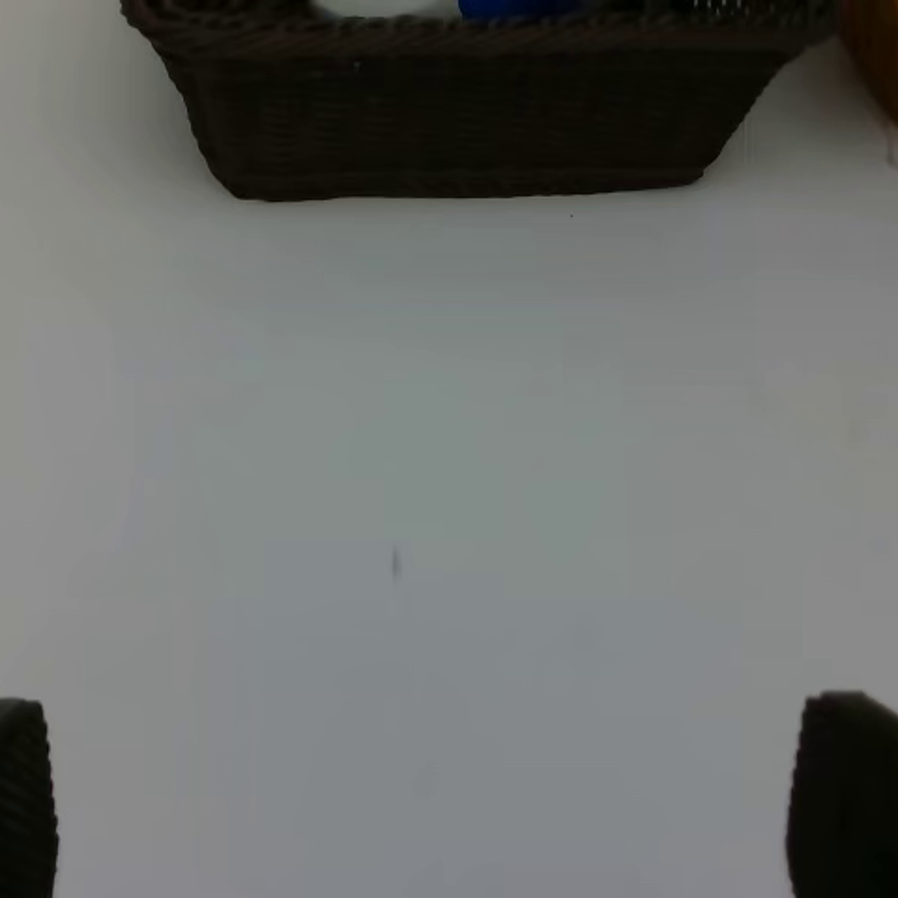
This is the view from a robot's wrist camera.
find the forward offset of the dark basket seen at (477, 124) from the fingertips along the approach axis
(Unit: inches) Roughly is fine. Number only.
=> 16
Is the dark basket seen at (477, 124) right of the gripper or left of it?
=> right
